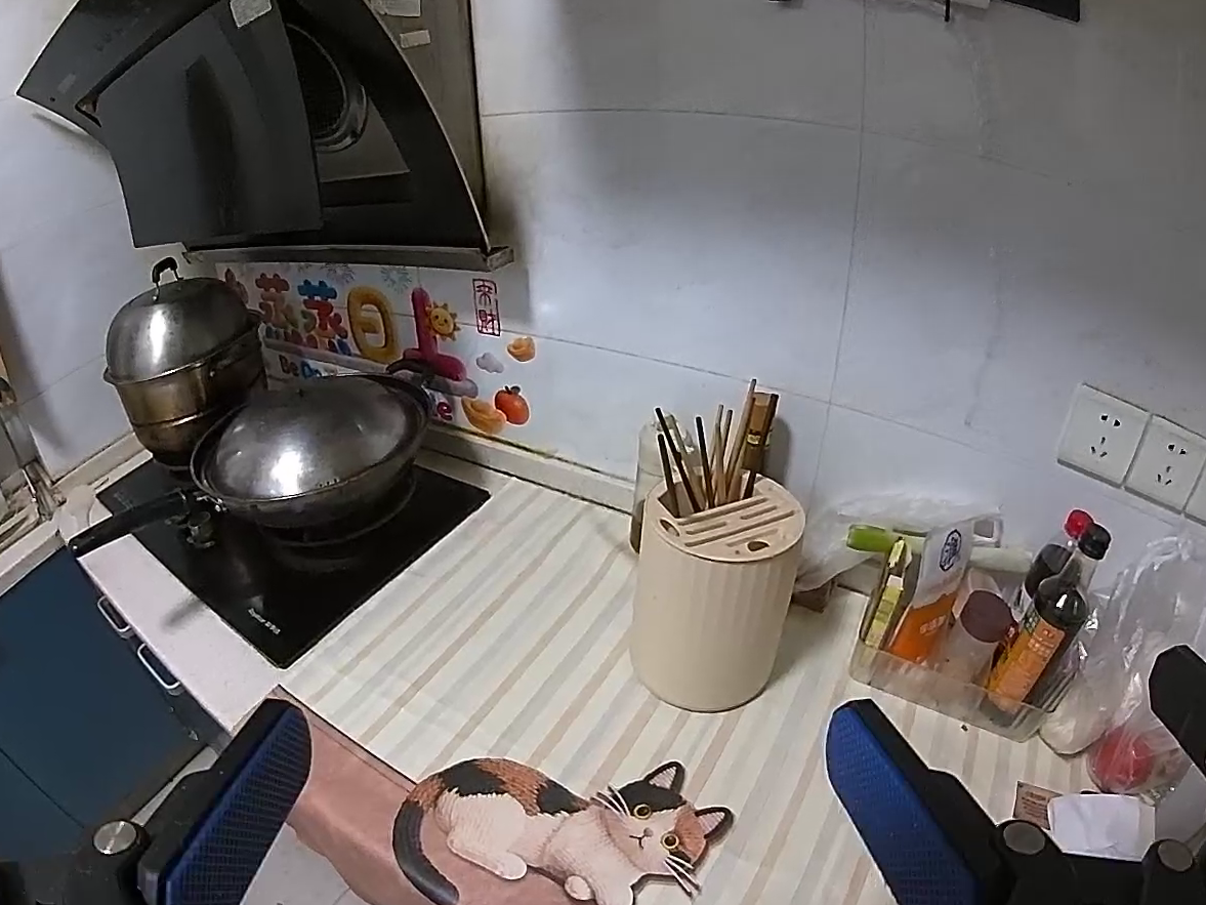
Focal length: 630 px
Width across the beige cylindrical holder at (715, 575), please. Answer in inches. Digits only. 5.5
The black cooktop at (283, 593) — depth, in inches? Digits only. 29.7
